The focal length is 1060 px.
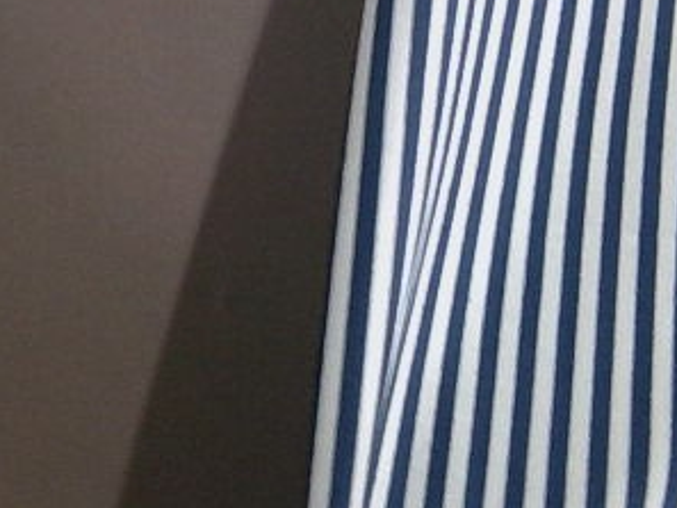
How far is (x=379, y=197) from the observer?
18.6 cm

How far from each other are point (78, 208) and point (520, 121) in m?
0.086

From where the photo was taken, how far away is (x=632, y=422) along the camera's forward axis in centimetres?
20.6

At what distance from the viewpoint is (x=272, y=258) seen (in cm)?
20.2

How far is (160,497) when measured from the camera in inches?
7.86

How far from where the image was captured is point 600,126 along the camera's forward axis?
208 millimetres

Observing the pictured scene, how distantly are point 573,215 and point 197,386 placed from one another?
0.078 m

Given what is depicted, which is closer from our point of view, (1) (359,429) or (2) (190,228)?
(1) (359,429)

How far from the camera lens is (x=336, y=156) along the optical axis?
204mm

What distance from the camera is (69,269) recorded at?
19.8cm

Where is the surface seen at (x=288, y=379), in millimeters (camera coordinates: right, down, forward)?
(-10, 23, 203)

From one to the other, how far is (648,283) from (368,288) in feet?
0.194

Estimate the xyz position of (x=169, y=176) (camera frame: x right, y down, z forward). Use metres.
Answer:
(-0.032, -0.015, 0.200)

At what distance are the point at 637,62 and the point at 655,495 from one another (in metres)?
0.081

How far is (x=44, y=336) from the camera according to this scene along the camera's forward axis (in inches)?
7.77

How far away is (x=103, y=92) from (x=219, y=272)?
41 millimetres

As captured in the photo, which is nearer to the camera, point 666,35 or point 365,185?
point 365,185

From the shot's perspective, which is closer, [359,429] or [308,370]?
[359,429]

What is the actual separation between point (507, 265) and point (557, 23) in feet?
0.156

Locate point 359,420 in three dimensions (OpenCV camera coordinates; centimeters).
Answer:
(0.3, 2.7, 18.0)

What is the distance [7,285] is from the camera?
196 mm
